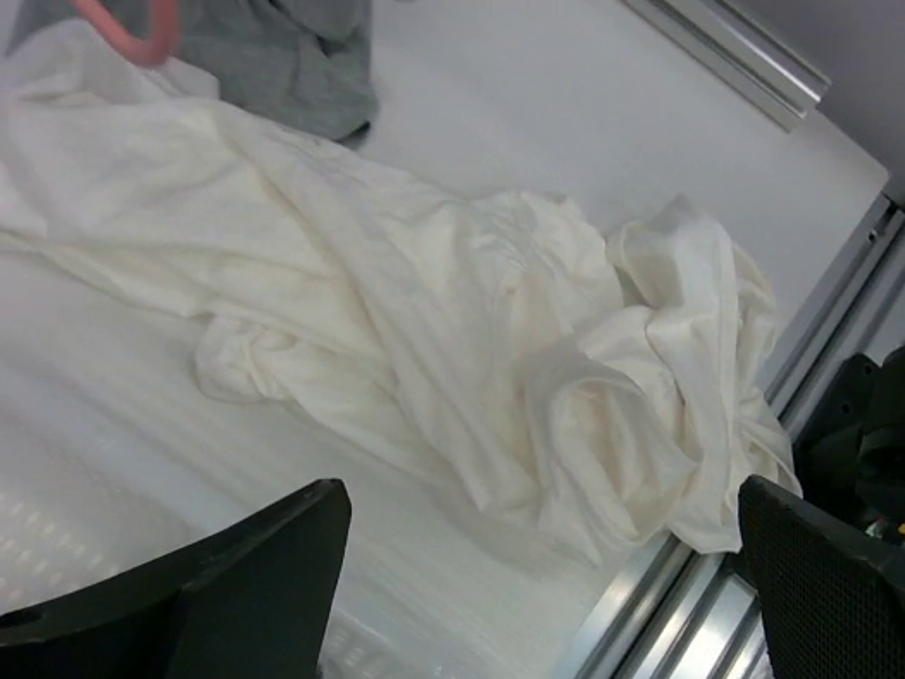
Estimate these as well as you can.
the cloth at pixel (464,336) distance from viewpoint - 371mm
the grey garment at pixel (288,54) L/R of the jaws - left
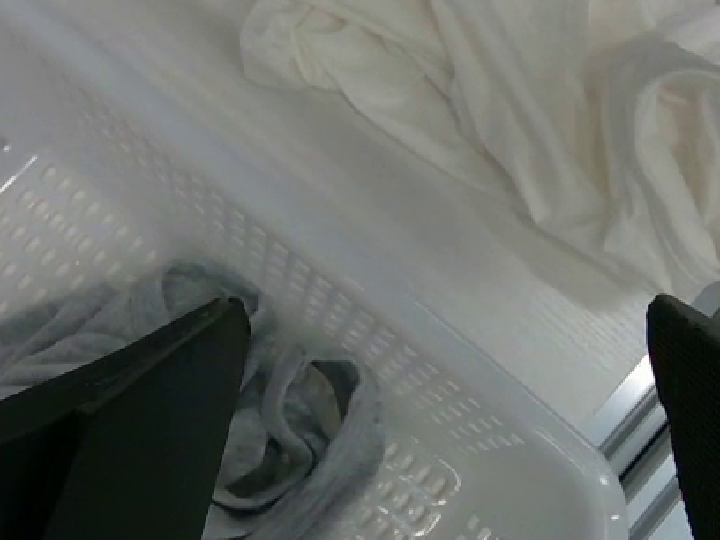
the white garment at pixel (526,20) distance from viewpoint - 329mm
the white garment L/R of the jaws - right
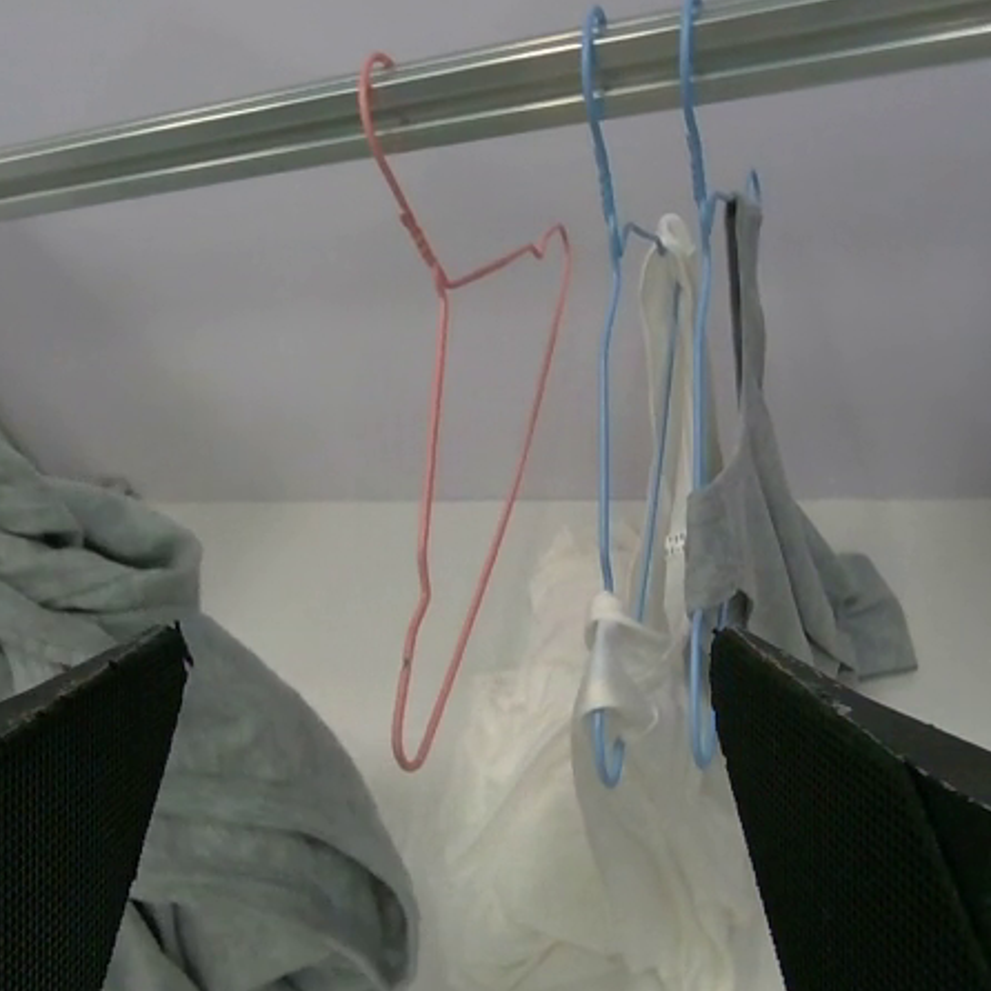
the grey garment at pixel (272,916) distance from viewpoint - 278mm
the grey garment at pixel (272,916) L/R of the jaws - left
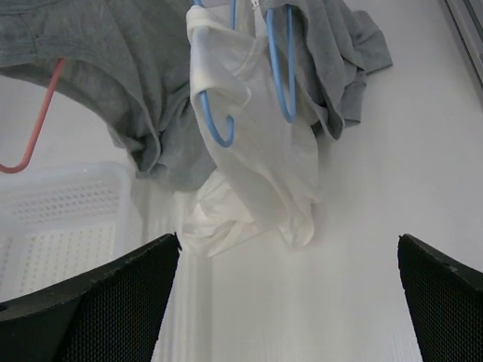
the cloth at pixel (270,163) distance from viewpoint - 278mm
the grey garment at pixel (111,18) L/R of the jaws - left
